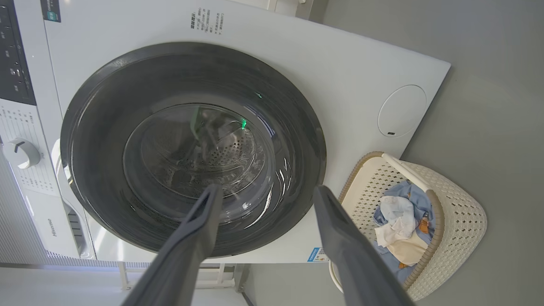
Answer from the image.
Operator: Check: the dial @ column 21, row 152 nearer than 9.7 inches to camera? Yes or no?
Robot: no
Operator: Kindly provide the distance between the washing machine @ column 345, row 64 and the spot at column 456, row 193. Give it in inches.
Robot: approximately 10.6 inches
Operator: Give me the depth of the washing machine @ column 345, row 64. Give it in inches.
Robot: approximately 15.0 inches
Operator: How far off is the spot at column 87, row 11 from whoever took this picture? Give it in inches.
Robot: approximately 10.8 inches
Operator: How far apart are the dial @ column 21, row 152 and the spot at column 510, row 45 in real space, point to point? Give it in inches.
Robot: approximately 31.9 inches
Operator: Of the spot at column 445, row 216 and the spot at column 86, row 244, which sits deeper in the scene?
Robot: the spot at column 86, row 244
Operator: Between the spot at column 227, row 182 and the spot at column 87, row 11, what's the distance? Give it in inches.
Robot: approximately 14.5 inches
